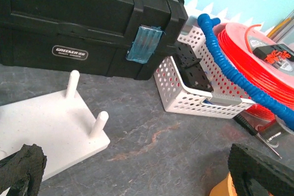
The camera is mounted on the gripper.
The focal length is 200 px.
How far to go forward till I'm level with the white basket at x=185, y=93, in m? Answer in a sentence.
The along-axis distance from the fingertips to the white basket at x=185, y=93 works out to 0.259 m.

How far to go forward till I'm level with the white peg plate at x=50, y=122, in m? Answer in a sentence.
The along-axis distance from the fingertips to the white peg plate at x=50, y=122 works out to 0.165 m.

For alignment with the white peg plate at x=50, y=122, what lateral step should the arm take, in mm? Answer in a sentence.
Seen from the wrist camera, the white peg plate at x=50, y=122 is offset from the fingertips by 131 mm to the left.

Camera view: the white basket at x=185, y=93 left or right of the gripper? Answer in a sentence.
Relative to my fingers, the white basket at x=185, y=93 is on my right.

